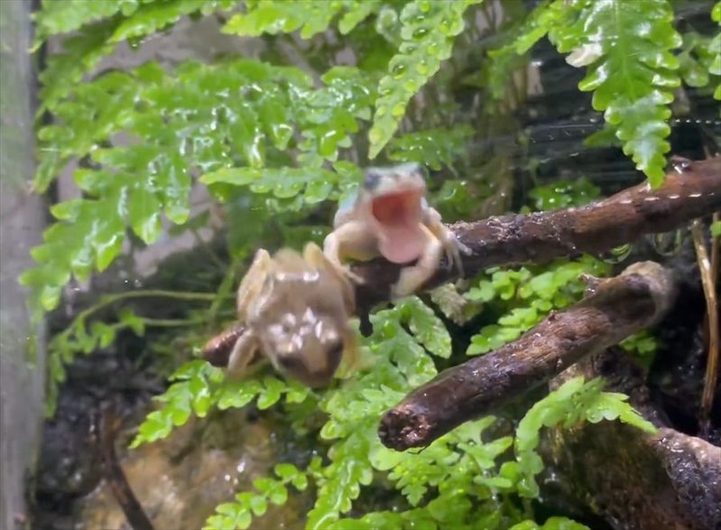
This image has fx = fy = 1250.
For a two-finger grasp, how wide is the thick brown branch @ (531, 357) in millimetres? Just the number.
12
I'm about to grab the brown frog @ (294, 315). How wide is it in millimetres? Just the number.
29
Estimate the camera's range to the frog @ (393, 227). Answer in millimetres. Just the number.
295
